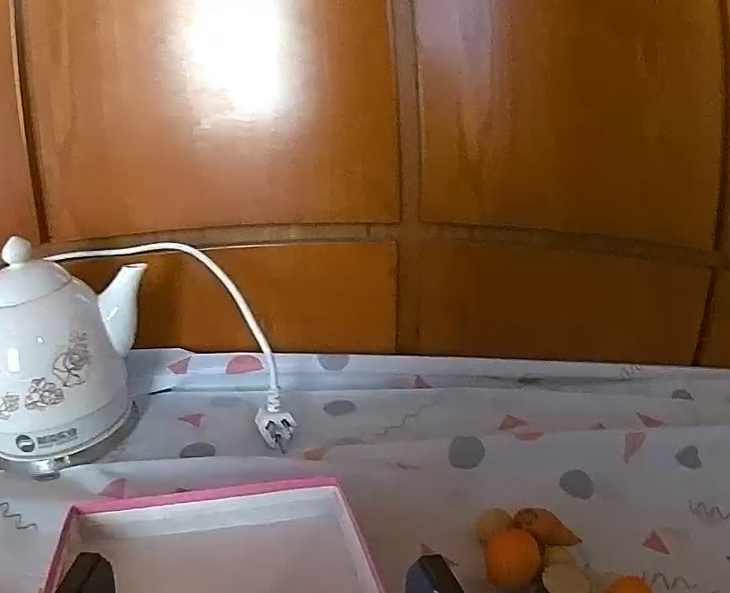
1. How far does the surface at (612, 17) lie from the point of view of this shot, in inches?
approximately 19.1in
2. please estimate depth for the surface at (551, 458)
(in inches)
approximately 16.8in
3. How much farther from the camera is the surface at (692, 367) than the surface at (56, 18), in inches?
approximately 5.5in
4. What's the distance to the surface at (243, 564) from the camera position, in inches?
approximately 11.9in
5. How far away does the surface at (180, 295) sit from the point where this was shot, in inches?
approximately 21.6in
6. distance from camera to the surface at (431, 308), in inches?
approximately 22.5in
